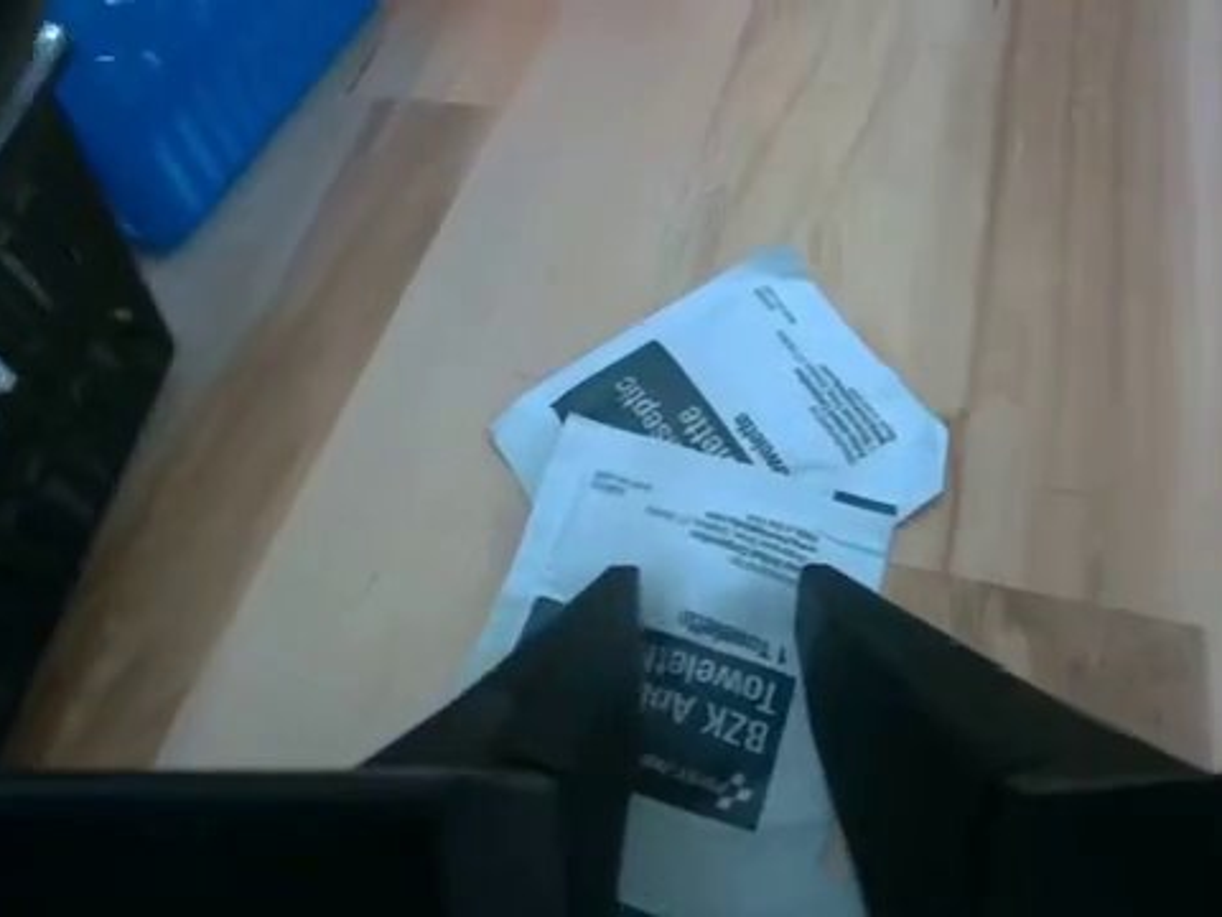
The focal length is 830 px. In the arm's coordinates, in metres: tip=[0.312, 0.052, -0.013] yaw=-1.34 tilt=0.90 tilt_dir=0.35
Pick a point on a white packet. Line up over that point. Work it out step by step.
White packet: pixel (742, 378)
Where the gripper would land: (727, 616)
Gap right in the picture ≈ 0.004 m
Gap up in the picture ≈ 0.039 m
Picture right, in the arm's axes = (cos(yaw), sin(yaw)) = (cos(-1.34), sin(-1.34)) = (0.229, -0.973)
Picture up, in the arm's axes = (-sin(yaw), cos(yaw)) = (0.973, 0.229)
Move = gap right × picture right + gap up × picture up = 0.004 × (0.229, -0.973) + 0.039 × (0.973, 0.229) = (0.039, 0.005) m
New position = tip + move = (0.312, 0.052) + (0.039, 0.005) = (0.351, 0.057) m
Distance to move = √(0.039² + 0.005²) = 0.039 m
Lined up before the move (within 0.02 m)? 0.039 ≥ 0.02, so no
